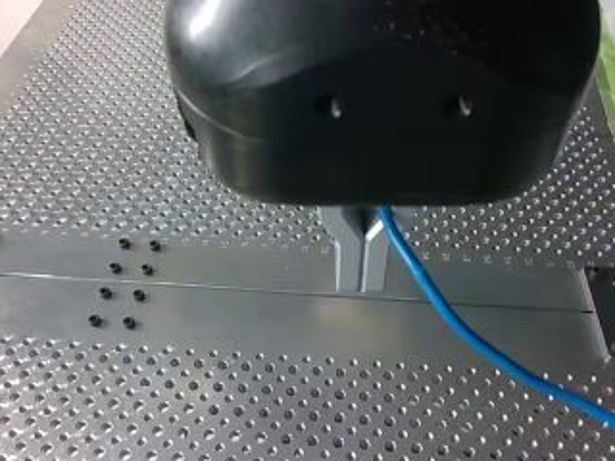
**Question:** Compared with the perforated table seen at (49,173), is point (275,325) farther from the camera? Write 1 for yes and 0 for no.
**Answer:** 0

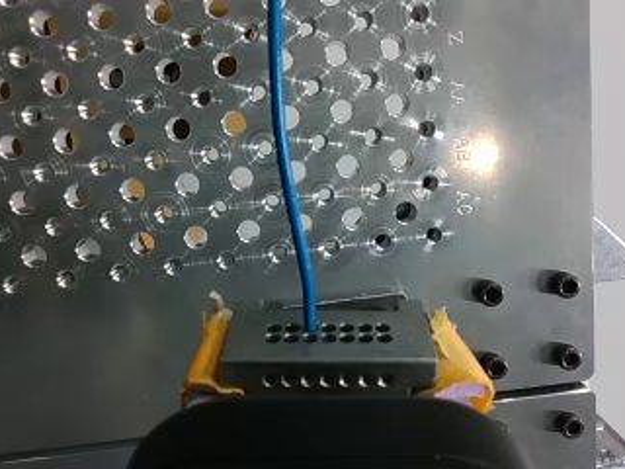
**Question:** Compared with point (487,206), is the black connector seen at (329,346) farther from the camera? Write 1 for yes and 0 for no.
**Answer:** 0

